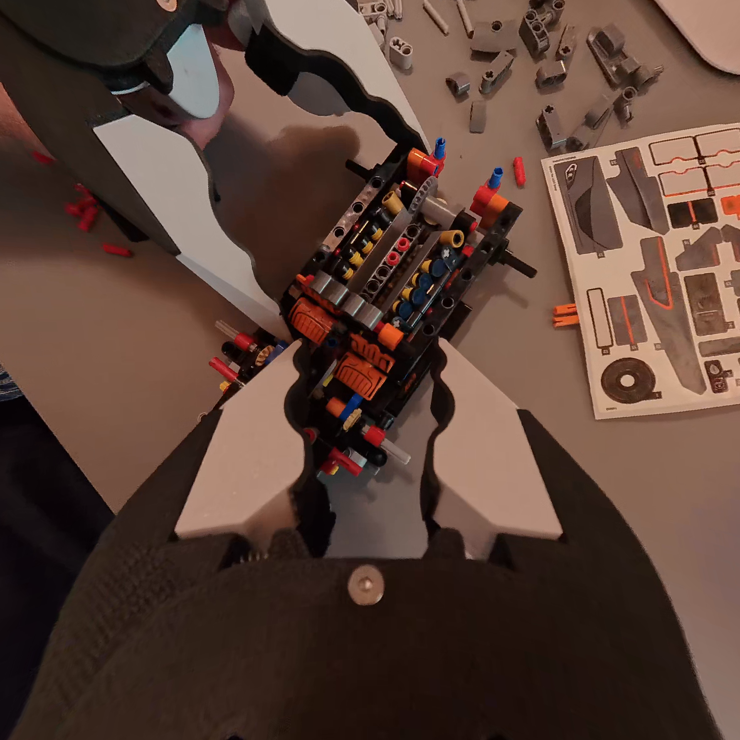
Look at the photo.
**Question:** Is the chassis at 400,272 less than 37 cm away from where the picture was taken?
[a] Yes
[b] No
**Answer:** a

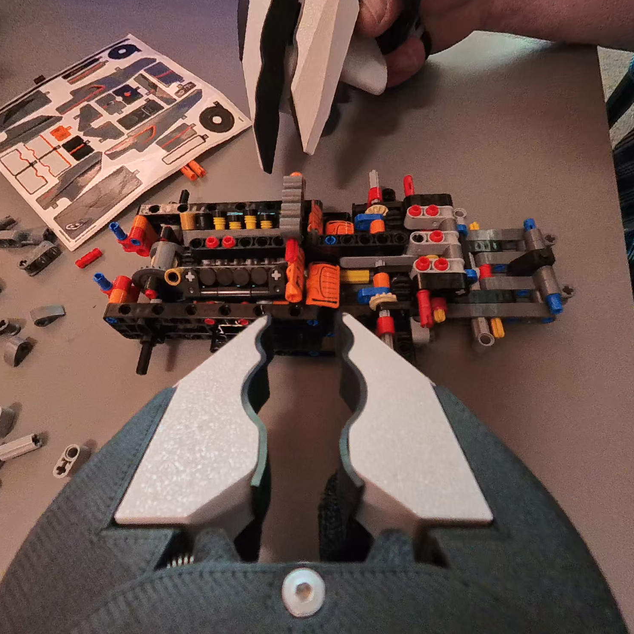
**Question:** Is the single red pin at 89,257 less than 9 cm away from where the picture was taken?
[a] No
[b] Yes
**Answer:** a

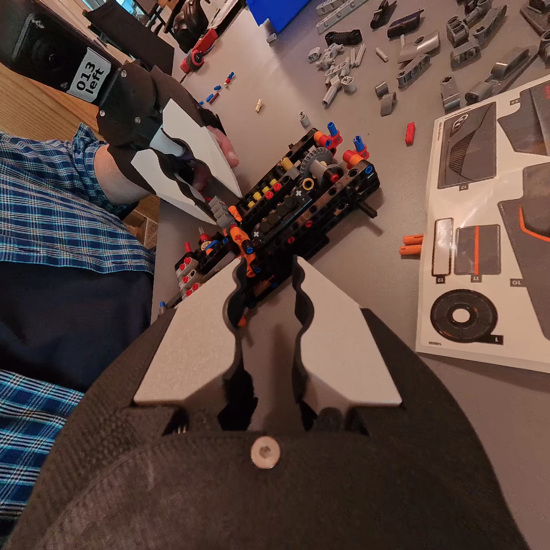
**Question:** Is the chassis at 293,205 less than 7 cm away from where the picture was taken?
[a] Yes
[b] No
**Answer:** b

